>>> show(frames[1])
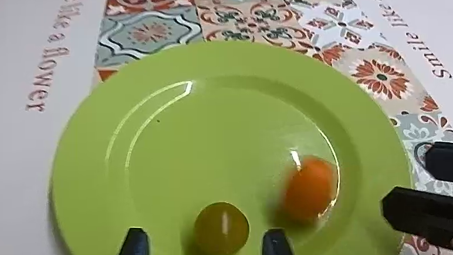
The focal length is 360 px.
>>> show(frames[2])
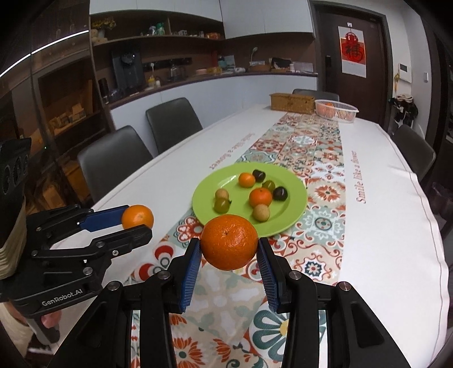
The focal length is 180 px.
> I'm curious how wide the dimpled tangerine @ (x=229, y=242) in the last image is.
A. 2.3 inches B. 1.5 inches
B
